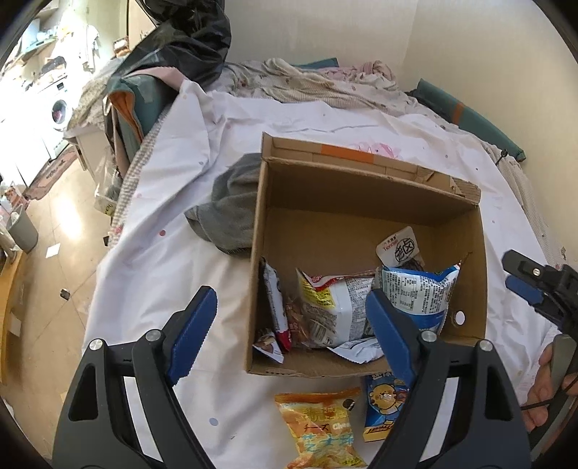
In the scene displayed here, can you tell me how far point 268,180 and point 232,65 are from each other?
1.122m

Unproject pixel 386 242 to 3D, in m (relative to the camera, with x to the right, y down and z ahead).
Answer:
(0.130, 0.015, 0.282)

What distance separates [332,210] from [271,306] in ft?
0.474

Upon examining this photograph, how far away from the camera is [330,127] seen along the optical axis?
0.616 metres

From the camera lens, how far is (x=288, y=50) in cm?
118.5

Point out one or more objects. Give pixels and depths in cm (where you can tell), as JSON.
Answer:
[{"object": "black plastic bag", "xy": [181, 39]}, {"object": "grey garment", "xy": [231, 208], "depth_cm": 31.4}, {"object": "orange cheese snack packet", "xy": [321, 425]}, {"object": "blue bear packet", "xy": [382, 404], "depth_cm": 17.0}, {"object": "open cardboard box", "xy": [339, 224], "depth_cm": 29.1}]

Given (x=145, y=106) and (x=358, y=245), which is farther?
(x=145, y=106)

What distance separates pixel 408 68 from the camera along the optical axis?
1.222 meters

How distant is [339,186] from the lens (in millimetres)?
229

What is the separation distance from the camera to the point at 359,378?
213mm

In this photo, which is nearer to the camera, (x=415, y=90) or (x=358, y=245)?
(x=358, y=245)

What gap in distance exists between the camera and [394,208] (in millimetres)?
264

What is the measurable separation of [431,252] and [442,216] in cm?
6.3

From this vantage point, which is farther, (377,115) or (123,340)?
(377,115)

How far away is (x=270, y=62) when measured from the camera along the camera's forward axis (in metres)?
1.018

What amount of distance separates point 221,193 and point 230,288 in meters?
0.160

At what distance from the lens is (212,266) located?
0.285 metres

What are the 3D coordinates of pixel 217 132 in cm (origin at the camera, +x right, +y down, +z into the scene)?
(-16.4, -22.4, 44.9)
